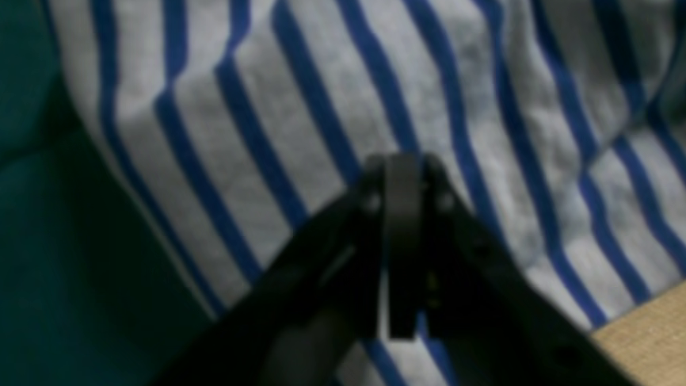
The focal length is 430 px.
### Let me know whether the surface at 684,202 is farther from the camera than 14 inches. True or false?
False.

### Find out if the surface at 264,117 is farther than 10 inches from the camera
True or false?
False.

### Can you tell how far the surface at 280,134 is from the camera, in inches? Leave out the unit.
6.1

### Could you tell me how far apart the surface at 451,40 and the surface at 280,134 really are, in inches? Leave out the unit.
2.7

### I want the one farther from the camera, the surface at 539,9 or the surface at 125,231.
surface at 125,231

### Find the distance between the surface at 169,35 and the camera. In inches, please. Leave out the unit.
6.4

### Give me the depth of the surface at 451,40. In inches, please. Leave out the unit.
5.9

